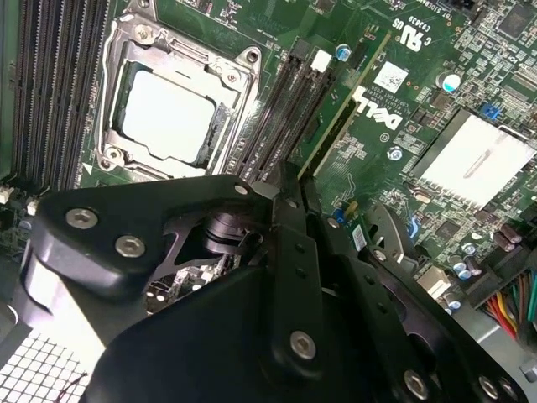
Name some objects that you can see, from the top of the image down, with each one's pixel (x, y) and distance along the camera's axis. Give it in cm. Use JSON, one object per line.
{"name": "black RAM slot", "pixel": [73, 11], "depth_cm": 15.7}
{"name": "black RAM slot", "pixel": [91, 49], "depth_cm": 16.6}
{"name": "cylindrical capacitor", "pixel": [343, 51], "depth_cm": 15.5}
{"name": "cylindrical capacitor", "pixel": [449, 81], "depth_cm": 15.8}
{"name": "green computer motherboard", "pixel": [425, 110], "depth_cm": 17.3}
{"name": "black RAM slot", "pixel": [24, 130], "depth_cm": 19.1}
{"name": "black RAM slot", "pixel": [39, 148], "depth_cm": 19.6}
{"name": "cylindrical capacitor", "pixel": [338, 214], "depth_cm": 20.5}
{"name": "cylindrical capacitor", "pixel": [510, 233], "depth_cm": 20.0}
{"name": "cylindrical capacitor", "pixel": [499, 238], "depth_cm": 20.6}
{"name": "cylindrical capacitor", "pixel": [471, 264], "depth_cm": 21.5}
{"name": "cylindrical capacitor", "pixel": [458, 265], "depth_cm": 21.6}
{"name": "cylindrical capacitor", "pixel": [451, 300], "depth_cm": 23.2}
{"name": "colored wire bundle", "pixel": [513, 307], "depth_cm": 19.6}

